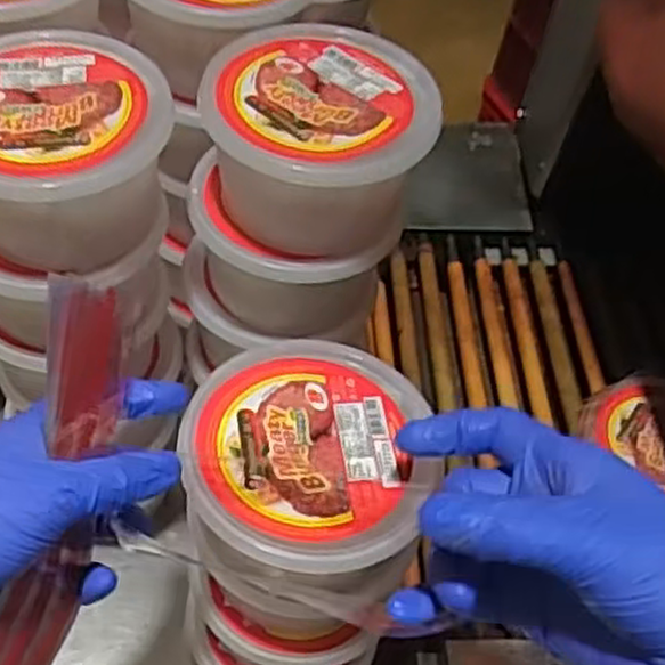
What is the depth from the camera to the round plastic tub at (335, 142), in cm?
45.5
